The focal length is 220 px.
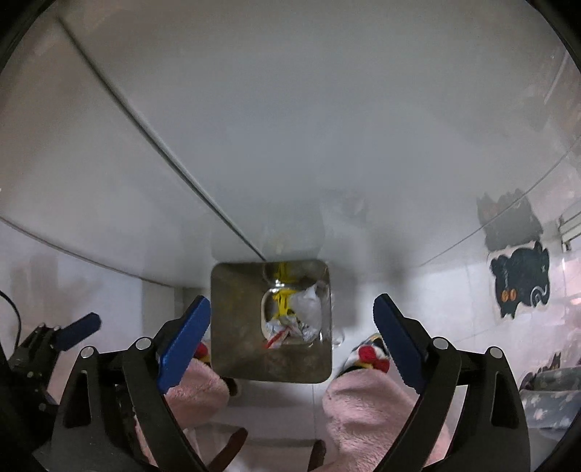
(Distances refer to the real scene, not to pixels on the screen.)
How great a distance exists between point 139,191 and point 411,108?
0.181m

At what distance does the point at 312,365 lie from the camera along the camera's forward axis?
0.306 metres

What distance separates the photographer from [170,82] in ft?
0.212

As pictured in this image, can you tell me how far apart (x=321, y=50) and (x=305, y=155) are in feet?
0.213

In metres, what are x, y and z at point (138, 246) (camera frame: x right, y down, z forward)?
(-0.211, 0.010, 0.260)

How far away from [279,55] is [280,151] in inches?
2.30

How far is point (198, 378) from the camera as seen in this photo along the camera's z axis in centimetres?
44.0

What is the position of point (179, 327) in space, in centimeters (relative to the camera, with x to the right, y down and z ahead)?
(-4.6, 3.7, 8.0)

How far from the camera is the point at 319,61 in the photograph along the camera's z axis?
63 mm

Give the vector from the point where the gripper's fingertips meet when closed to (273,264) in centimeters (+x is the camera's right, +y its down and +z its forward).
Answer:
(-2.8, 0.6, 23.7)

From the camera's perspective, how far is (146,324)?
47.8 cm

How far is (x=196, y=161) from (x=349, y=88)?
0.092 metres

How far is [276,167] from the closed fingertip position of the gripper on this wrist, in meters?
0.080

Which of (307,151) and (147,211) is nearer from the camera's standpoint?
(307,151)

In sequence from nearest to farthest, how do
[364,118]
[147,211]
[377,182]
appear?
[364,118], [377,182], [147,211]

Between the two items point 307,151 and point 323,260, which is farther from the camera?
point 323,260

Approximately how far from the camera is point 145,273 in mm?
443

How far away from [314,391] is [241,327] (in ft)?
1.321

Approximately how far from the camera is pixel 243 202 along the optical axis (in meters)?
0.169

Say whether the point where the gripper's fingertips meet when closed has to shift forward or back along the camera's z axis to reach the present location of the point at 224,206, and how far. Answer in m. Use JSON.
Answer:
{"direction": "forward", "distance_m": 0.045}

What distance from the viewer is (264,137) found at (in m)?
0.105

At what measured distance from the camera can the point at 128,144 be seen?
0.093 metres

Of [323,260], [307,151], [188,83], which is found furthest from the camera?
[323,260]

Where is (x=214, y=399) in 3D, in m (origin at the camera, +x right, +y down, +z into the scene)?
(-0.189, 0.400, 0.429)

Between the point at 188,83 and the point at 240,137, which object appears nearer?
the point at 188,83

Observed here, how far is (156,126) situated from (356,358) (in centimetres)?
63.9

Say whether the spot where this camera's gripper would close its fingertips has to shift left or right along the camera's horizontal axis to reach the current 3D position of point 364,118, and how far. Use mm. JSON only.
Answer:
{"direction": "right", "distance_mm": 34}
